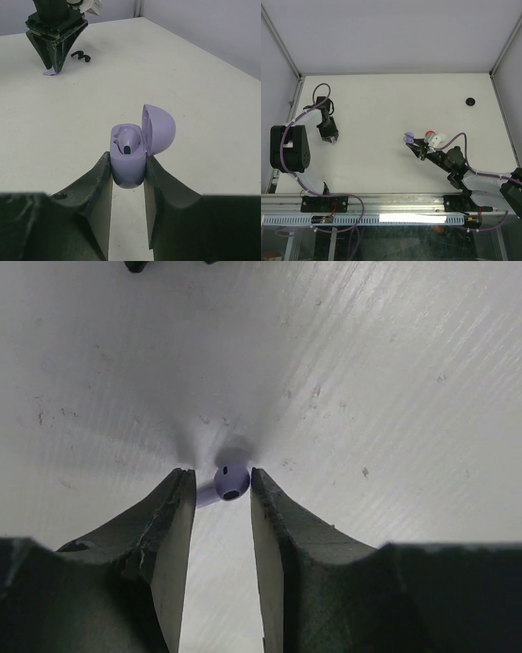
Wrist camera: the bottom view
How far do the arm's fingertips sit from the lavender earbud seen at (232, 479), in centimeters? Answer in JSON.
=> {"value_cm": 0.5}
